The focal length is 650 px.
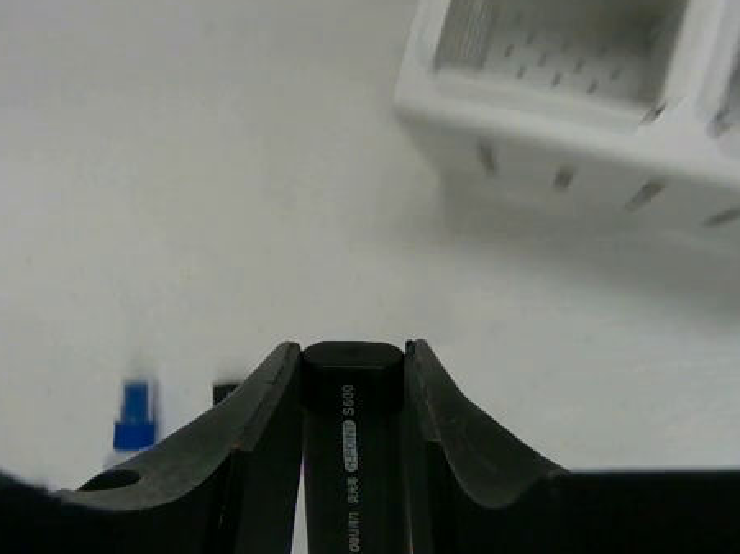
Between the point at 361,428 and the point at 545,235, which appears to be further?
the point at 545,235

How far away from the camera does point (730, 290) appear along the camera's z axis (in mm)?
302

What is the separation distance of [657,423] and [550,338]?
6.4 cm

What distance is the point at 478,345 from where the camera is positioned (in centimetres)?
33.2

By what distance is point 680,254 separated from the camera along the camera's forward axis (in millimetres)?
308

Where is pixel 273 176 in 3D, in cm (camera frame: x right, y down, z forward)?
(-5.3, -5.6, 35.8)

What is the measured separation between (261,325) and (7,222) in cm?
18.1

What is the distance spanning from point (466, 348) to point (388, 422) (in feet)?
0.638

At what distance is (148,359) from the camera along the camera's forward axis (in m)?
0.379

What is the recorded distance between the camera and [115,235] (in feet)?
1.257

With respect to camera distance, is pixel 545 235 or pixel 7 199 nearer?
pixel 545 235

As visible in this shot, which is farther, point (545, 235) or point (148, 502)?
point (545, 235)

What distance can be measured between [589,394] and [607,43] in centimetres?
16.8

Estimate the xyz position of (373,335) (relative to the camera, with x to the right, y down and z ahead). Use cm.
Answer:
(0.2, 3.1, 34.5)

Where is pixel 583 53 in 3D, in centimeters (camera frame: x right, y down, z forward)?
(10.0, -10.5, 29.9)

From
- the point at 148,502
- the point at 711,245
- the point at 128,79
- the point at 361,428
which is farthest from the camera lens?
the point at 128,79

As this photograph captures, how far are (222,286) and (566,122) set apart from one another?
22.8cm

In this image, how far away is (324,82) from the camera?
1.150 feet

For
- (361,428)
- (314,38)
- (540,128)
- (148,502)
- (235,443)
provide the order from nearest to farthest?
(148,502) → (235,443) → (361,428) → (540,128) → (314,38)

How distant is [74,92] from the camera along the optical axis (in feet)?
1.278

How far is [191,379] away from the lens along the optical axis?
0.372 meters

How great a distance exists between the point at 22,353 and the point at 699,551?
437 millimetres

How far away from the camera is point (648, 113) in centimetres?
19.0
